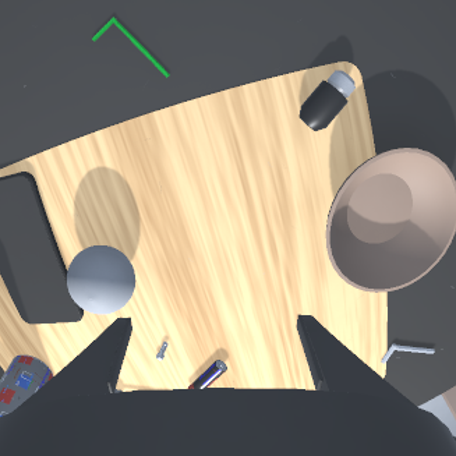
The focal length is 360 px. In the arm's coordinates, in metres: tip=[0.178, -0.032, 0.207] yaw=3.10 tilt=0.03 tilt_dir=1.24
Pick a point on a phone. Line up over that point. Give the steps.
Phone: at (24, 248)
Going straight down, the gripper lands at: (214, 170)
Error right in the picture ≈ -0.164 m
Error up in the picture ≈ -0.062 m
Picture right, in the arm's axes = (cos(yaw), sin(yaw)) = (cos(3.10), sin(3.10)) = (-0.999, 0.042)
Picture up, in the arm's axes = (-sin(yaw), cos(yaw)) = (-0.042, -0.999)
Move = error right × picture right + error up × picture up = -0.164 × (-0.999, 0.042) + (-0.062) × (-0.042, -0.999) = (0.166, 0.055) m
New position = tip + move = (0.178, -0.032) + (0.166, 0.055) = (0.344, 0.023) m
Length of the move = √(0.166² + 0.055²) = 0.175 m
Lined up to begin with (within 0.02 m)? 0.175 ≥ 0.02, so no
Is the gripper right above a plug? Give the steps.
Plug: at (327, 101)
Going straight down, the gripper lands at: (214, 170)
Error right in the picture ≈ 0.075 m
Error up in the picture ≈ 0.054 m
Picture right, in the arm's axes = (cos(yaw), sin(yaw)) = (cos(3.10), sin(3.10)) = (-0.999, 0.042)
Picture up, in the arm's axes = (-sin(yaw), cos(yaw)) = (-0.042, -0.999)
Move = error right × picture right + error up × picture up = 0.075 × (-0.999, 0.042) + 0.054 × (-0.042, -0.999) = (-0.077, -0.051) m
New position = tip + move = (0.178, -0.032) + (-0.077, -0.051) = (0.101, -0.083) m
Length of the move = √((-0.077)² + (-0.051)²) = 0.092 m
Lined up (within 0.02 m)? 0.092 ≥ 0.02, so no
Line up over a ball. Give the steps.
Ball: at (101, 279)
Going straight down, the gripper lands at: (214, 170)
Error right in the picture ≈ -0.080 m
Error up in the picture ≈ -0.063 m
Picture right, in the arm's axes = (cos(yaw), sin(yaw)) = (cos(3.10), sin(3.10)) = (-0.999, 0.042)
Picture up, in the arm's axes = (-sin(yaw), cos(yaw)) = (-0.042, -0.999)
Move = error right × picture right + error up × picture up = -0.080 × (-0.999, 0.042) + (-0.063) × (-0.042, -0.999) = (0.083, 0.060) m
New position = tip + move = (0.178, -0.032) + (0.083, 0.060) = (0.261, 0.028) m
Length of the move = √(0.083² + 0.060²) = 0.102 m
Lined up to begin with (within 0.02 m)? 0.102 ≥ 0.02, so no
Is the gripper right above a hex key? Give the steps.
Hex key: at (134, 41)
Going straight down, the gripper lands at: (214, 170)
Error right in the picture ≈ -0.053 m
Error up in the picture ≈ 0.096 m
Picture right, in the arm's axes = (cos(yaw), sin(yaw)) = (cos(3.10), sin(3.10)) = (-0.999, 0.042)
Picture up, in the arm's axes = (-sin(yaw), cos(yaw)) = (-0.042, -0.999)
Move = error right × picture right + error up × picture up = -0.053 × (-0.999, 0.042) + 0.096 × (-0.042, -0.999) = (0.049, -0.098) m
New position = tip + move = (0.178, -0.032) + (0.049, -0.098) = (0.227, -0.130) m
Length of the move = √(0.049² + (-0.098)²) = 0.110 m
Lined up (within 0.02 m)? 0.110 ≥ 0.02, so no
